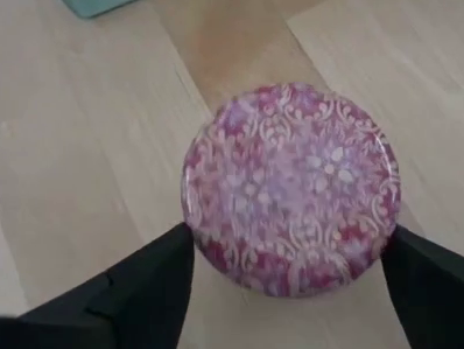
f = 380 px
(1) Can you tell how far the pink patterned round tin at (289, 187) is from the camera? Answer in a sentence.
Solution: It's about 9.6cm away.
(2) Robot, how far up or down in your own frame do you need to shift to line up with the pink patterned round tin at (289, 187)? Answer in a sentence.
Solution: I'd say 2.0cm up.
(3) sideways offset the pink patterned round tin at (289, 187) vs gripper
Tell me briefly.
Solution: For the pink patterned round tin at (289, 187): 0.2cm left.
